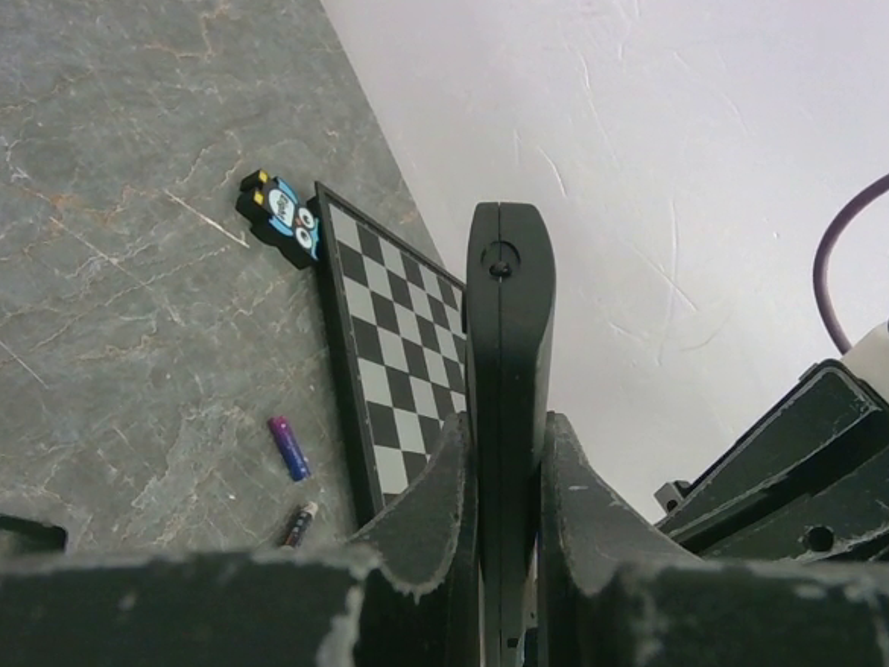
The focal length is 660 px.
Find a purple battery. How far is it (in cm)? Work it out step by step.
Position in the image: (284, 438)
Endpoints: (274, 416), (303, 478)
Span in the image = √((303 - 274)² + (478 - 416)²) = 68 px
Real span ≈ 4.4 cm
Depth = focal length · real span / span in the image = 660 · 4.4 / 68 = 42.7 cm
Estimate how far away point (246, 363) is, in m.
0.422
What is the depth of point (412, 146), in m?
0.815
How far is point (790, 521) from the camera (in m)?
0.208
